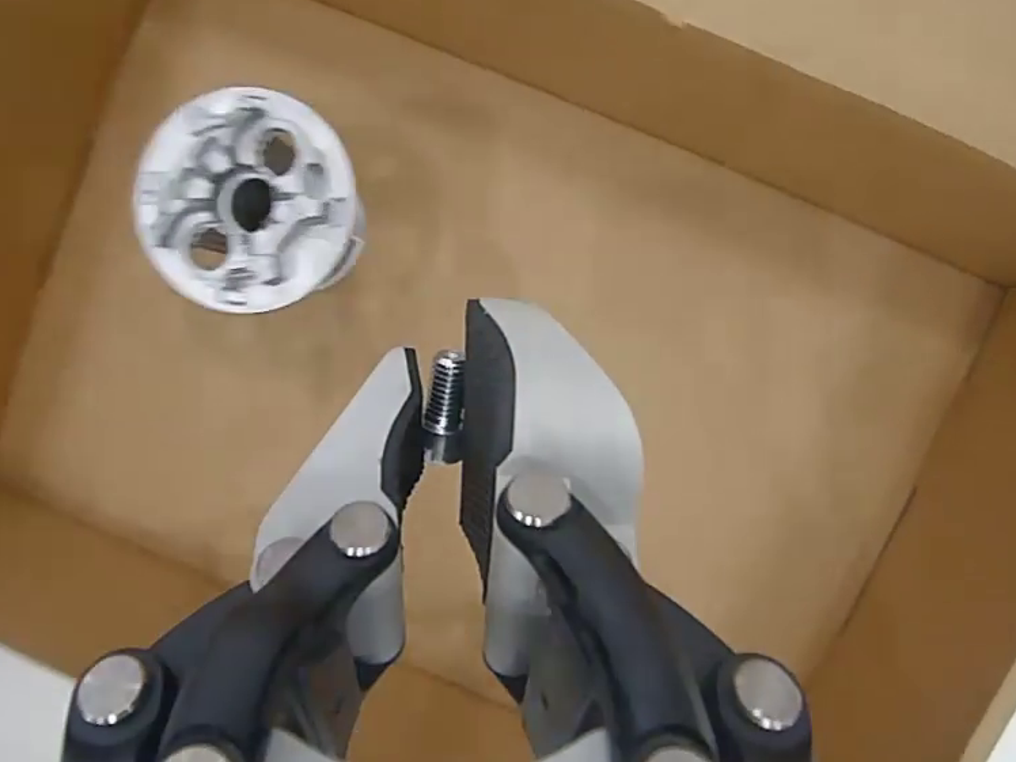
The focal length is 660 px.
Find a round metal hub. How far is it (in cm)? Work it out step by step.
Position in the image: (247, 207)
Endpoints: (139, 242), (348, 159)
Apparent span = sqrt((348 - 139)**2 + (242 - 159)**2) = 225 px
True span ~ 5.7 cm
Distance = focal length * true span / apparent span = 660 * 5.7 / 225 = 16.7 cm
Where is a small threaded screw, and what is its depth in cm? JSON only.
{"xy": [440, 421], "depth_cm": 11.2}
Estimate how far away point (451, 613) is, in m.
0.23
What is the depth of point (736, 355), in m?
0.21
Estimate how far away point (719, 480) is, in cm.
21.8
